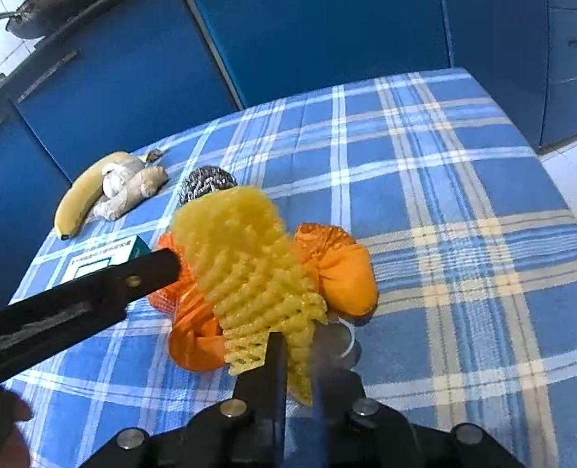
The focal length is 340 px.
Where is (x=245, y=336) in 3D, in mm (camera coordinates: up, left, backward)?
(-41, 17, -127)

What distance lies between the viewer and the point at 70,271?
0.826 ft

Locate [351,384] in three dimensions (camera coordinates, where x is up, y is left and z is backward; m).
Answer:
(-0.043, -0.018, -0.088)

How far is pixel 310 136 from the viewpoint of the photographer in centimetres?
28.8

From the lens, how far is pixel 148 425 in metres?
0.15

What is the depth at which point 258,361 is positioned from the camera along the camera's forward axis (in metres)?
0.12

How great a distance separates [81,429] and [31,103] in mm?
598

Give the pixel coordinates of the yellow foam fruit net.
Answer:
(248, 267)

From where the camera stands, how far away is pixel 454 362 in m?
0.12

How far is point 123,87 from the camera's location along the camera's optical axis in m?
0.51

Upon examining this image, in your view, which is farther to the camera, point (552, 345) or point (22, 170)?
point (22, 170)

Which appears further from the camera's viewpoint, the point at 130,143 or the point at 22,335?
the point at 130,143

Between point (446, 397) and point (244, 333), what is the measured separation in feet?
0.29

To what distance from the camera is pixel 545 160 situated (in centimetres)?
86.2

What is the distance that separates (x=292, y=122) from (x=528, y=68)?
79.9cm

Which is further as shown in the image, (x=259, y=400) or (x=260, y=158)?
(x=260, y=158)

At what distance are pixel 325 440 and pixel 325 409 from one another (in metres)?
0.01

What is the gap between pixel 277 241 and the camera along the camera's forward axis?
0.13m
